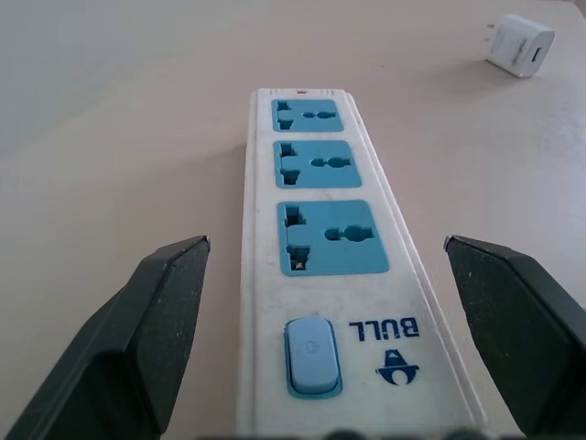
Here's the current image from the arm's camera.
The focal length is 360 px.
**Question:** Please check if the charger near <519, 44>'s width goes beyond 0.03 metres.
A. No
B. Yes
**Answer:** B.

